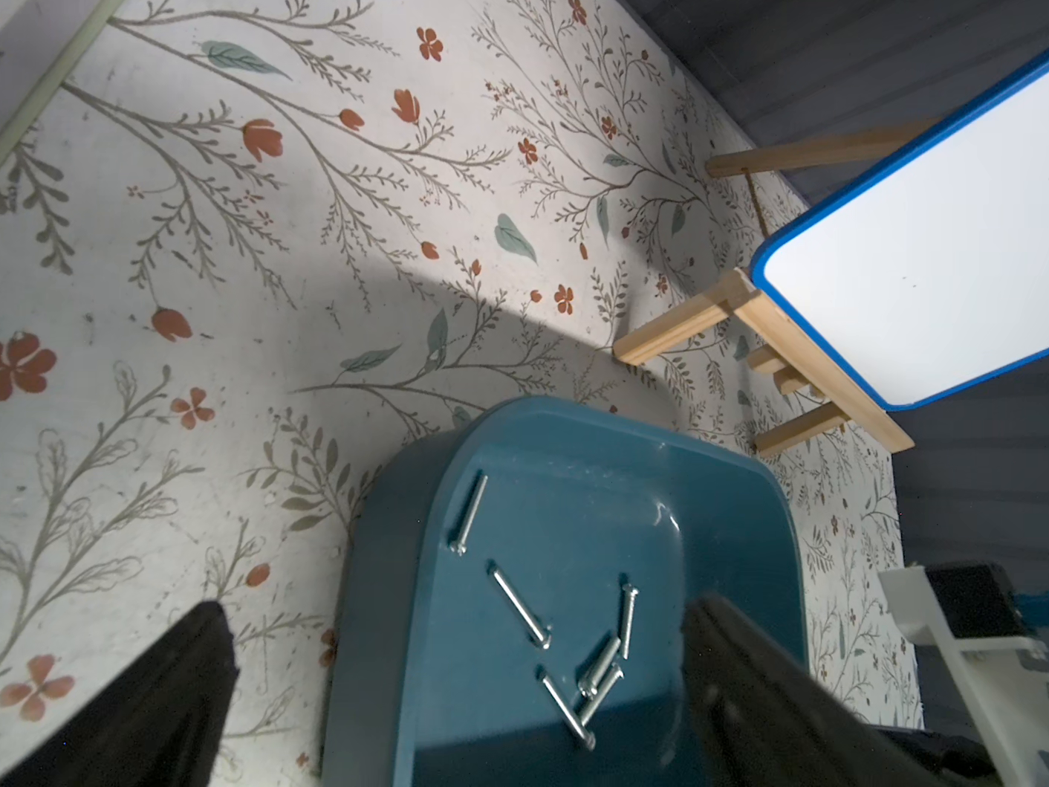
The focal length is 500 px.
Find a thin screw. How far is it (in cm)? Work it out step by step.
Position in the image: (540, 633)
Opposite edges: (489, 574), (550, 644)
Apparent span = √((550 - 489)² + (644 - 574)²) = 93 px
Real span ≈ 4.1 cm
Distance = focal length × real span / apparent span = 500 × 4.1 / 93 = 22.0 cm
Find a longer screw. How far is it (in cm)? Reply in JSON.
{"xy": [629, 593], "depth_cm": 25.9}
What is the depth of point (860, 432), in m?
0.544
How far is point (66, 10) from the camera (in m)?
0.135
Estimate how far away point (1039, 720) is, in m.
0.213
